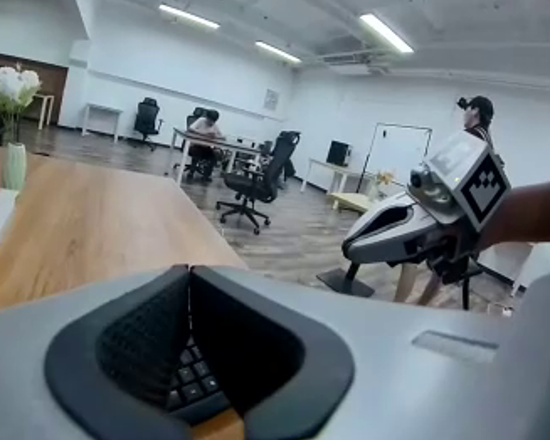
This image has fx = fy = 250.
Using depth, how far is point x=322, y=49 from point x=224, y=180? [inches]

approx 189.2 in

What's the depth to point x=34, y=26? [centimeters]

Approximately 246.3 cm.

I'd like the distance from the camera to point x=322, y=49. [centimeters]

That's 539.9 cm.

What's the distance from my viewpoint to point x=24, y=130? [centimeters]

287.0 cm from the camera.

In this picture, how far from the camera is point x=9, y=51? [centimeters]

It's about 236.8 cm away.

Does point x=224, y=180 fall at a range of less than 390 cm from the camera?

Yes

